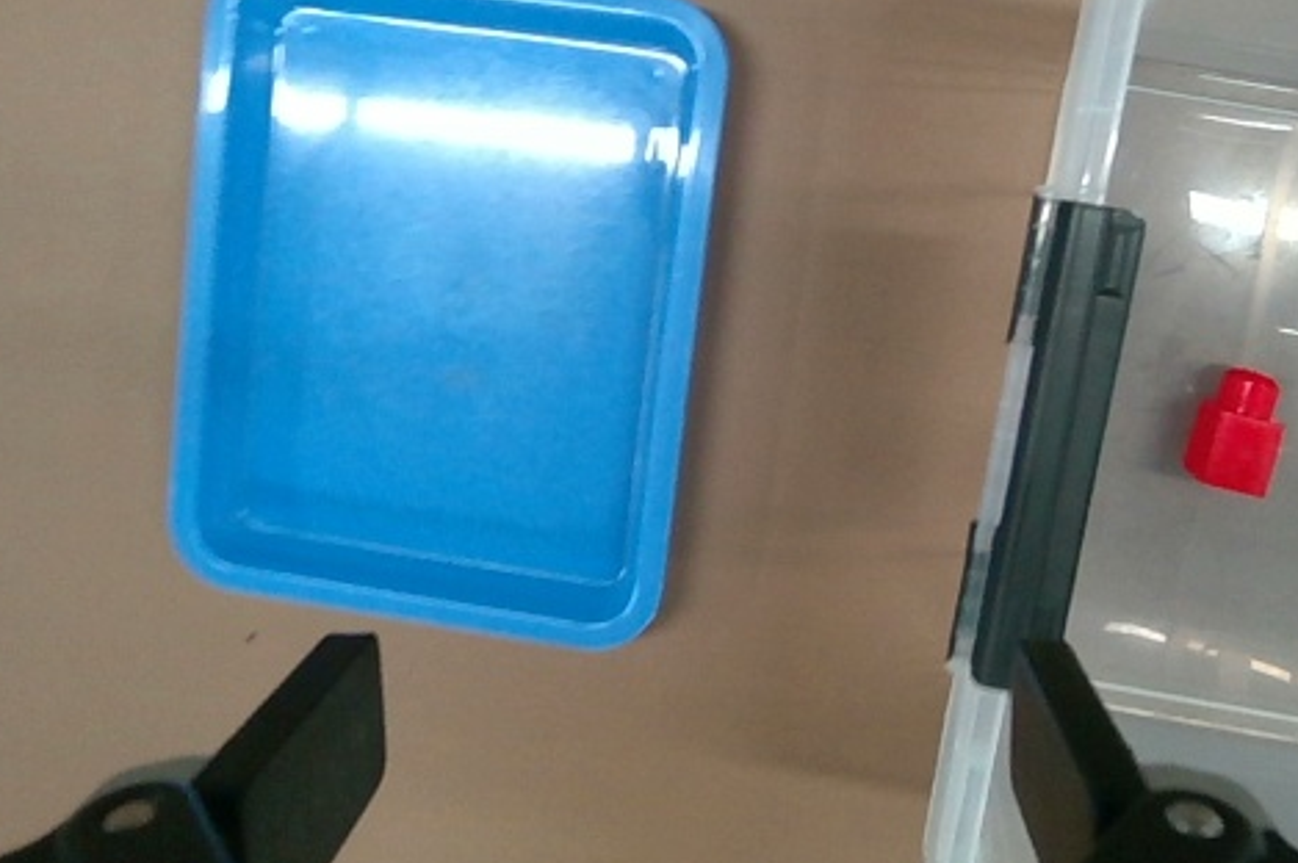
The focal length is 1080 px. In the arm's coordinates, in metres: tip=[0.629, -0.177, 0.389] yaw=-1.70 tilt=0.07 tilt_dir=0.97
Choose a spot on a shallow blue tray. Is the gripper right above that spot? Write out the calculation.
Shallow blue tray: at (452, 203)
Where the gripper would land: (794, 373)
Offset right in the image ≈ -0.176 m
Offset up in the image ≈ 0.092 m
Image right, in the arm's axes = (cos(yaw), sin(yaw)) = (cos(-1.70), sin(-1.70)) = (-0.129, -0.992)
Image up, in the arm's axes = (-sin(yaw), cos(yaw)) = (0.992, -0.129)
Move = offset right × image right + offset up × image up = -0.176 × (-0.129, -0.992) + 0.092 × (0.992, -0.129) = (0.114, 0.163) m
New position = tip + move = (0.629, -0.177) + (0.114, 0.163) = (0.743, -0.014) m
Distance to move = √(0.114² + 0.163²) = 0.199 m
Lined up (within 0.02 m)? 0.199 ≥ 0.02, so no
